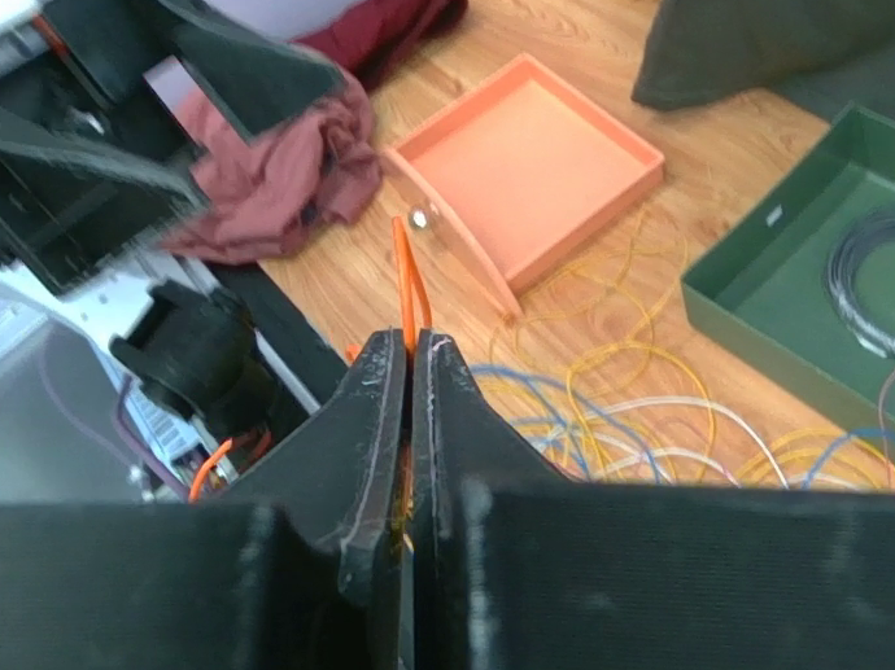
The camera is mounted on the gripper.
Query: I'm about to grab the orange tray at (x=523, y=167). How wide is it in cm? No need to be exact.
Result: ~18 centimeters
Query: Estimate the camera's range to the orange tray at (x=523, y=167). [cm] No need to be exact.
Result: ~73 centimeters
